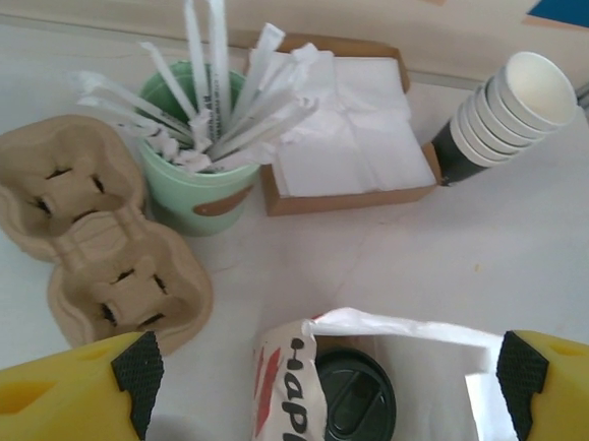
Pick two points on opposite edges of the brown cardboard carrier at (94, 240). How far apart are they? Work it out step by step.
Actual size ≈ 21.1 cm
Edge pixels: (22, 127), (166, 352)
Size in the image = √((166 − 22)² + (352 − 127)²) = 267 px
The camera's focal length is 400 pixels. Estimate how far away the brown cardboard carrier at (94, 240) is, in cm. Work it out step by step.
Distance from the camera = focal length × actual size / size in the image = 400 × 21.1 / 267 = 31.6 cm
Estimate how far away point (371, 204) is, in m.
0.50
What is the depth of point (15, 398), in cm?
7.1
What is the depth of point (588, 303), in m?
0.57
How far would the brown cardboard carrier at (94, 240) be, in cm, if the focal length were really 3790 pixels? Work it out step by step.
Distance from the camera = focal length × actual size / size in the image = 3790 × 21.1 / 267 = 299.5 cm
